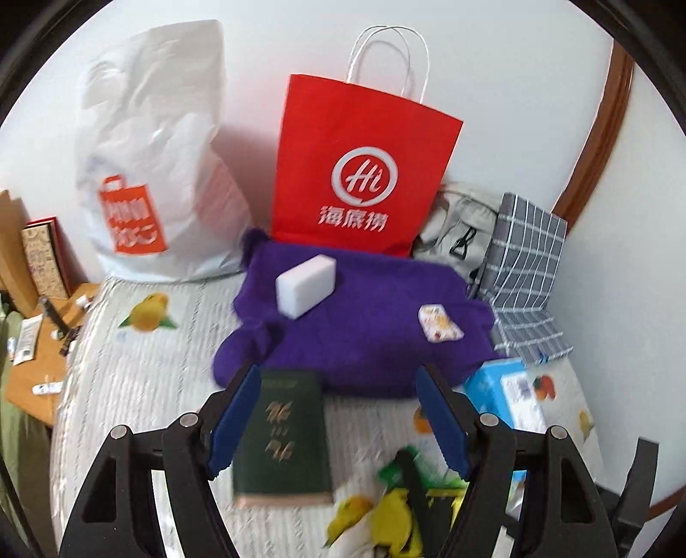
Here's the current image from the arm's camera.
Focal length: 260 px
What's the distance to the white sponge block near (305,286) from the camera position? 30.4 cm.
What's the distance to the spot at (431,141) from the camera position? 28.1 cm.
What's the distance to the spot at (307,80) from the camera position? 21.2 cm.
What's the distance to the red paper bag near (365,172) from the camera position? 30.6 cm.
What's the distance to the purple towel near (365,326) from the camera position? 34.9 cm.
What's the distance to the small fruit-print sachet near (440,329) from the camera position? 37.0 cm.
